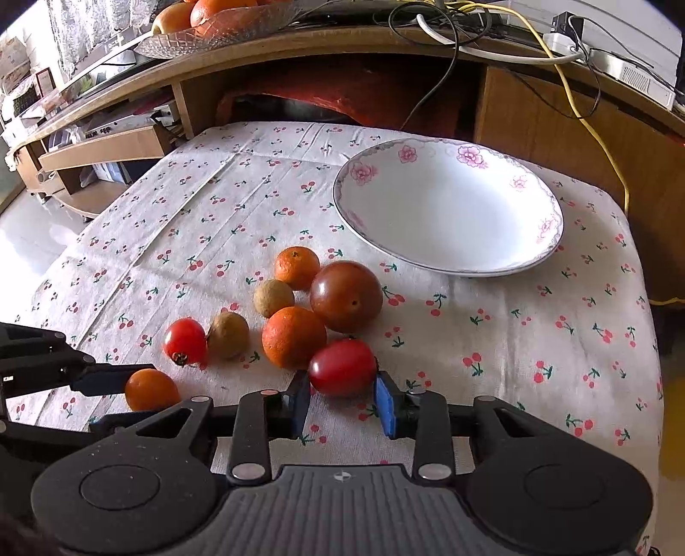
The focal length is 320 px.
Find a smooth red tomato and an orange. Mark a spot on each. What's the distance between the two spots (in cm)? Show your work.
Smooth red tomato: at (343, 369), depth ≈ 13.8 cm
Orange: at (293, 335), depth ≈ 16.2 cm
Difference across the image ≈ 2.9 cm
Depth difference = 16.2 − 13.8 = 2.4 cm
Total distance = √(difference across the image² + depth difference²) = √(2.9² + 2.4²) = 3.8 cm
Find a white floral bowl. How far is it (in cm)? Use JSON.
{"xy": [443, 205], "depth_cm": 25.5}
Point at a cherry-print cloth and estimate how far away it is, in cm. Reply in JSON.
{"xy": [557, 338], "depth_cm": 17.3}
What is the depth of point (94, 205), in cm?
61.7
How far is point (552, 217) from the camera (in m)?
0.202
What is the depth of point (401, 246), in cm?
22.4
